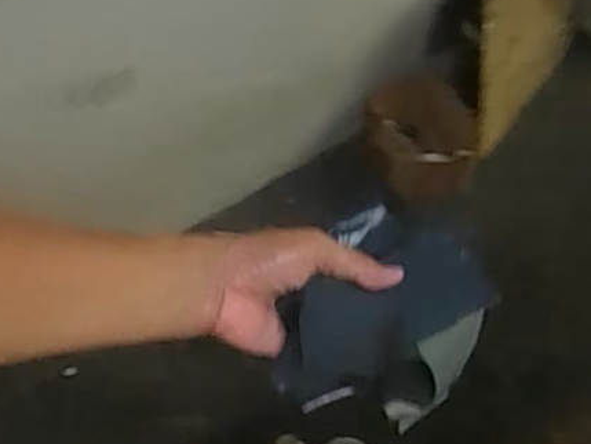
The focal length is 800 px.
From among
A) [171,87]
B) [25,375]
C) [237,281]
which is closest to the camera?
[237,281]

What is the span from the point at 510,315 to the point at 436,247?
2.031m

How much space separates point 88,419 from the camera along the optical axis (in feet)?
7.401

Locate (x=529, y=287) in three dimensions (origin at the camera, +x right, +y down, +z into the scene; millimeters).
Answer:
(736, 207, 2593)

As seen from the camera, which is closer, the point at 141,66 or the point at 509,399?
the point at 141,66

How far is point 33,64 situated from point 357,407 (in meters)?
1.207

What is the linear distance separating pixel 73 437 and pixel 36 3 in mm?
1212

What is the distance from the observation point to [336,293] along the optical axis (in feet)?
1.811

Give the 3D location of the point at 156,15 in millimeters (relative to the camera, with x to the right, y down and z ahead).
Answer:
(-341, -504, 1940)

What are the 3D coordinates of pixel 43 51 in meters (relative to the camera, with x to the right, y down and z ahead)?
(-0.604, -0.409, 1.879)

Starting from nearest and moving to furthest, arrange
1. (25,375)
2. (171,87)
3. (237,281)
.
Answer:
(237,281)
(171,87)
(25,375)

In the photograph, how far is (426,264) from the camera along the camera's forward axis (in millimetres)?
558

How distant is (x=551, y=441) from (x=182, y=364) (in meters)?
1.039

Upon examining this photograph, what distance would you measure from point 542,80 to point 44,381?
1.873 m

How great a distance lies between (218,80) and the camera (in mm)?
2222

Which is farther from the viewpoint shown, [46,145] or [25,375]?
[25,375]

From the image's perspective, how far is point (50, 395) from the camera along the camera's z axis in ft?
7.461

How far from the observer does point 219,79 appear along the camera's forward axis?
221.7 cm

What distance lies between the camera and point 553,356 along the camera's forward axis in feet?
8.001

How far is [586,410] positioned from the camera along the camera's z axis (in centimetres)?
232.1

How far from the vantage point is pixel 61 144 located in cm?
201.5

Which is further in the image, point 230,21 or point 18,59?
point 230,21

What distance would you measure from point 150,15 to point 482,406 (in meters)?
1.381
